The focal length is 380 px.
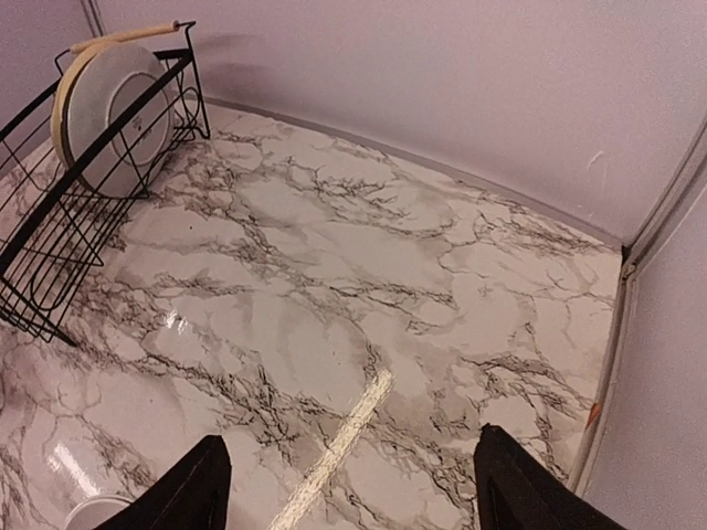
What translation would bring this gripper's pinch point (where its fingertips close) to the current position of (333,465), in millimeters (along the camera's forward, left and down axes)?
(191, 12, 117)

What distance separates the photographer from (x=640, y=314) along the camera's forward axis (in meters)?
0.357

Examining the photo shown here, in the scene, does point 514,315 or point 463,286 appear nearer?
point 514,315

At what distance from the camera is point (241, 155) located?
540 millimetres

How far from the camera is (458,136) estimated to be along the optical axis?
0.469m

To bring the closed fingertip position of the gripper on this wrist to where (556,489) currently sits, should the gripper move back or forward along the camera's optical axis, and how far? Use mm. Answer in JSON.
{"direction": "back", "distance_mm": 34}

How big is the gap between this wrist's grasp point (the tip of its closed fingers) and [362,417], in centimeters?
23.1

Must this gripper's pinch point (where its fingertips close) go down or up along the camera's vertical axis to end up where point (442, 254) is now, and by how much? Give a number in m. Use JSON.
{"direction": "up", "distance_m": 0.060}

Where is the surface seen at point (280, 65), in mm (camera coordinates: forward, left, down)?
(539, 102, -309)

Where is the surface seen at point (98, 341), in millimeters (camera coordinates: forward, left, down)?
(362, 277, 89)

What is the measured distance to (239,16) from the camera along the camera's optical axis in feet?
1.636

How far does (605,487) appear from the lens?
0.248m

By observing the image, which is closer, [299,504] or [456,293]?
[299,504]

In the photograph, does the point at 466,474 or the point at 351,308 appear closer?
the point at 466,474

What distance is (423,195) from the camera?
464 millimetres

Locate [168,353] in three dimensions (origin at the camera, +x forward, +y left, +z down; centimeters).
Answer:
(35.2, 17.9, 9.3)

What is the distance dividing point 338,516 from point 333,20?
1.805 ft

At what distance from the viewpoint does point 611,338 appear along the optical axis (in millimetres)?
345

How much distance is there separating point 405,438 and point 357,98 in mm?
442

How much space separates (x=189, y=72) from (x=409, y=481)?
2.448 ft

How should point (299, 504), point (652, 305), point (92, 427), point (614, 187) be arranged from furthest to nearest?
point (614, 187), point (652, 305), point (92, 427), point (299, 504)

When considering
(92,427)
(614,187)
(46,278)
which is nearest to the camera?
(92,427)

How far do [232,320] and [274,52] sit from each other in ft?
1.355

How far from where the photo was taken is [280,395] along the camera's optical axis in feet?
1.065

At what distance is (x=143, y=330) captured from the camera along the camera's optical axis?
36.9 cm

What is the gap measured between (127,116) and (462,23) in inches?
15.44

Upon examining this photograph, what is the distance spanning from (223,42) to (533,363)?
0.655 m
